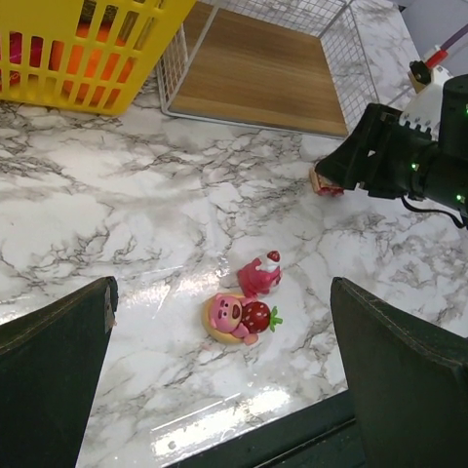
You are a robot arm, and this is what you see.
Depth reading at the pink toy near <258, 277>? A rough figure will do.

16 in

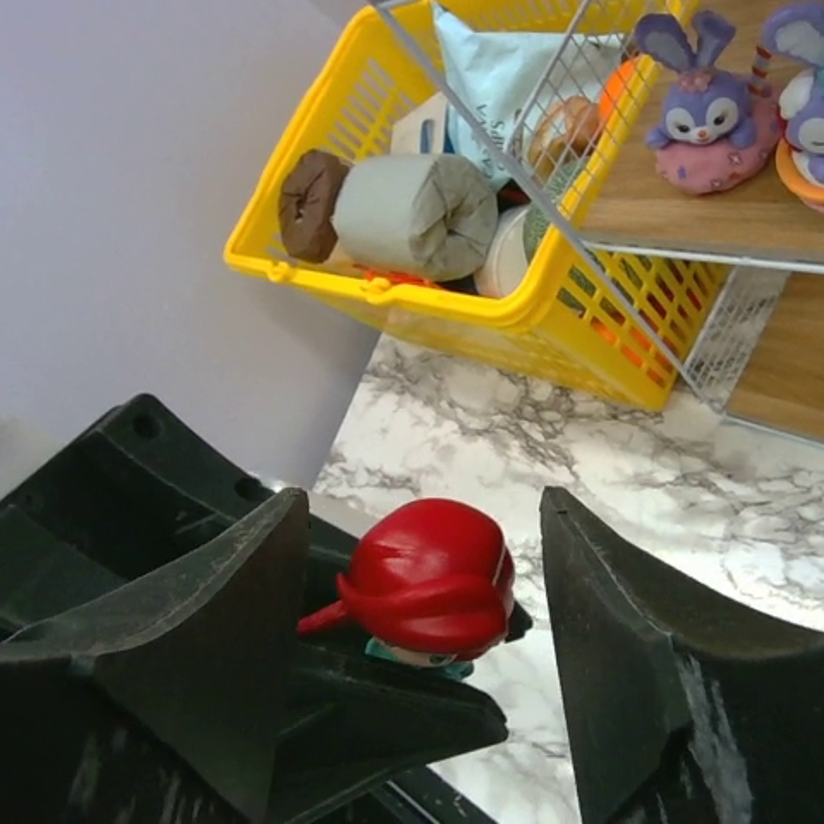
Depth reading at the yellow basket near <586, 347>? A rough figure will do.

18 in

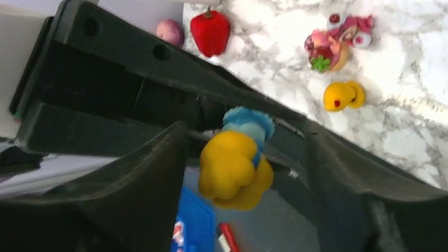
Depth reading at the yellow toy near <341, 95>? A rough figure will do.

15 in

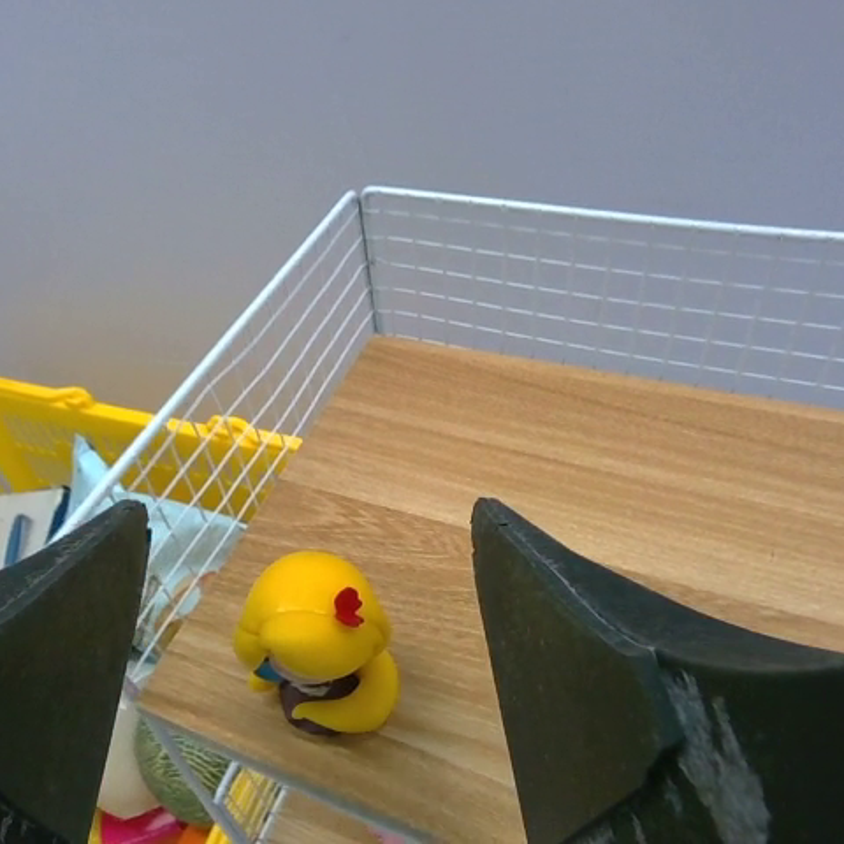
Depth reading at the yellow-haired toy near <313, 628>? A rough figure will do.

6 in

